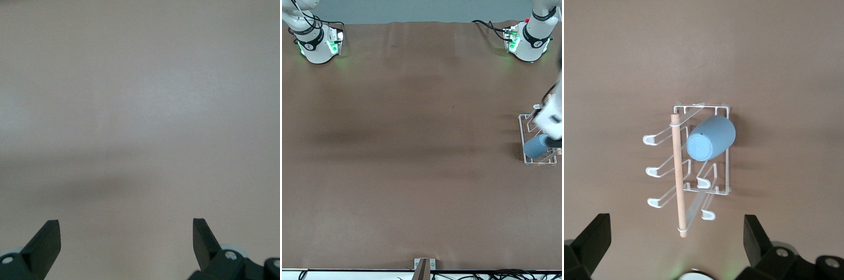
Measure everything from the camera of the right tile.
### What depth would a depth sensor at the camera report for the cup at [711, 137]?
39.8 cm

### Estimate the true distance between the cup at [711, 137] and the spot at [610, 114].
35.8 cm

### Compute the depth of the wooden rod at [677, 175] in camera coordinates.
41.2 cm

### the camera and the spot at [720, 123] less than 74 cm apart? (yes/no)
yes

### Give me the range from the camera to the spot at [610, 114].
61.8 cm

### Let me know the depth of the spot at [593, 57].
58.0 cm

